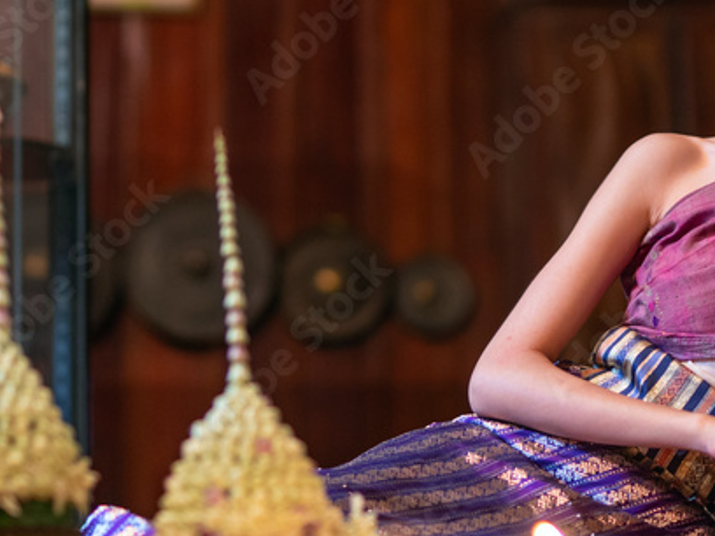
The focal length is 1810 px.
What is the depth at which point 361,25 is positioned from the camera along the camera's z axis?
5908 mm

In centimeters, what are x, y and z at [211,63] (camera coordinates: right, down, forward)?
(-46, -65, 580)

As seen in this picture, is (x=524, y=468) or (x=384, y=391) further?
(x=384, y=391)

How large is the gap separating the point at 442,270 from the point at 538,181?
42 centimetres

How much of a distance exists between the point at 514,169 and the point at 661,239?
3.65m

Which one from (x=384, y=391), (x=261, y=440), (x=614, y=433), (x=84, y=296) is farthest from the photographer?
(x=384, y=391)

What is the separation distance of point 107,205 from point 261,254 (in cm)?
51

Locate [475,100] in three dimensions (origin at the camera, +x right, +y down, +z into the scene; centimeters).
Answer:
(38, -54, 587)

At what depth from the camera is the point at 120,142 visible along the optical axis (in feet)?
18.8

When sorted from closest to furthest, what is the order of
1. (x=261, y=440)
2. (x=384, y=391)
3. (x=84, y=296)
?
1. (x=261, y=440)
2. (x=84, y=296)
3. (x=384, y=391)

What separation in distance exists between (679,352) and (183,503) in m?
1.02

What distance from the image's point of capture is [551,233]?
572 centimetres

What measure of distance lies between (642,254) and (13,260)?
1.66 m

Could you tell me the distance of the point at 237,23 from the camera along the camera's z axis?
584 centimetres

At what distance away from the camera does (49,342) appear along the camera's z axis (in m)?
3.54

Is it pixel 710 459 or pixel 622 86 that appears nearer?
pixel 710 459

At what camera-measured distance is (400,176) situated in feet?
19.1

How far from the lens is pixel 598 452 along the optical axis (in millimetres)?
2148

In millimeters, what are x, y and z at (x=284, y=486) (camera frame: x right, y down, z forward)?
(-51, 153, 1275)

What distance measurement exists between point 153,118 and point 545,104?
124 cm

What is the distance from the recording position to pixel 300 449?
134 centimetres

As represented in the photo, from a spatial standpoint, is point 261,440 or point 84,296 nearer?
point 261,440

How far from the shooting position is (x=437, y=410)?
18.7 feet
